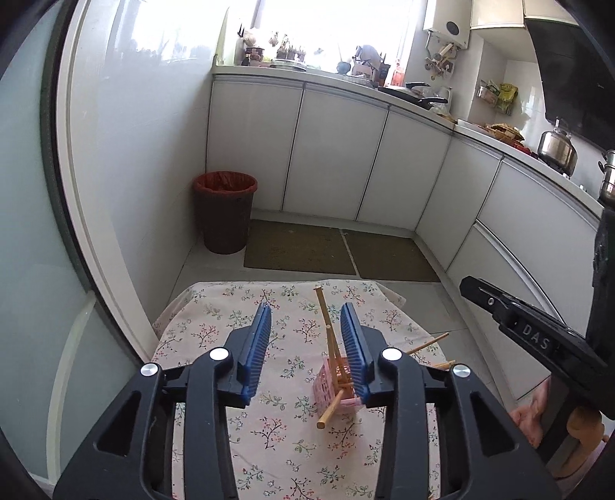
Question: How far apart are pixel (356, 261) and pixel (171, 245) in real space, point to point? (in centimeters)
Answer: ~82.0 cm.

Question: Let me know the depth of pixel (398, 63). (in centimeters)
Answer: ~119.7 cm.

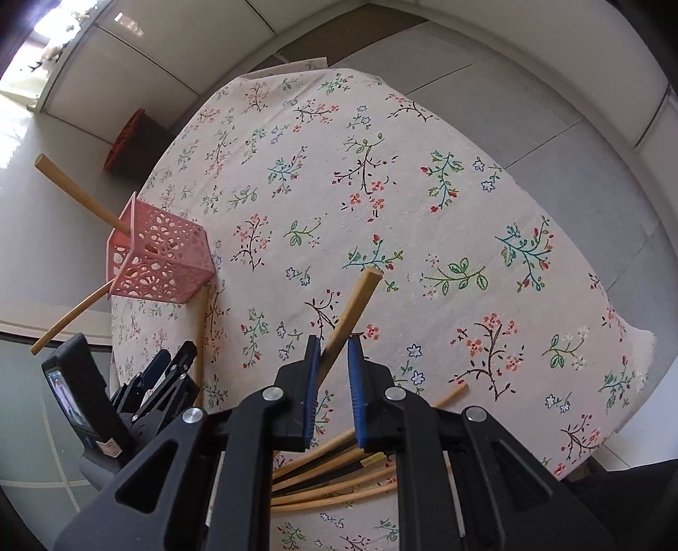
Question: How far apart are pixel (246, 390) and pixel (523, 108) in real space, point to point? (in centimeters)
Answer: ~71.1 cm.

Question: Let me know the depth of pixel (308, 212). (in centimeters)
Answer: ~21.5 cm.

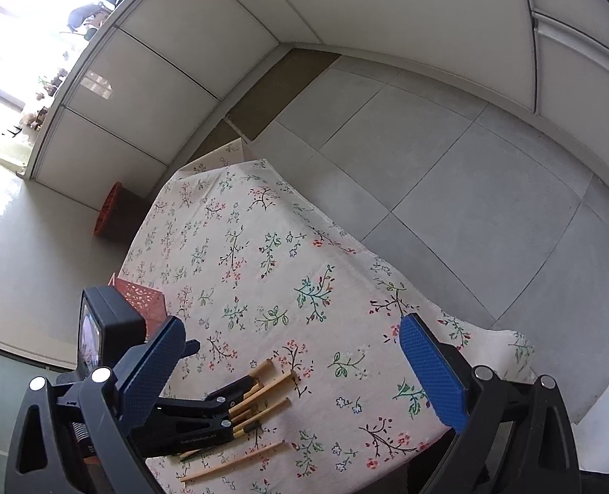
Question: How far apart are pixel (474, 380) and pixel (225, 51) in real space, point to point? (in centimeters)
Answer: ~128.7 cm.

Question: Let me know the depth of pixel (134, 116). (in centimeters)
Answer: ~88.3 cm.

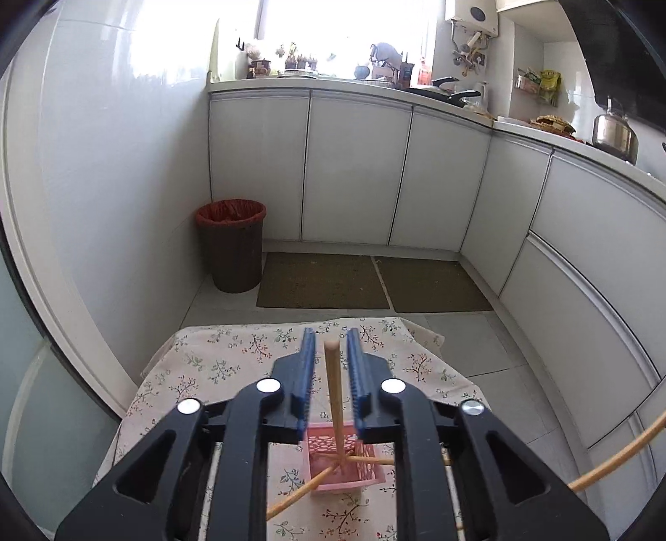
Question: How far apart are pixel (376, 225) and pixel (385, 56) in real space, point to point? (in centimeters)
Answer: ~88.5 cm.

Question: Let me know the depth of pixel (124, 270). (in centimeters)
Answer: ~45.3 cm.

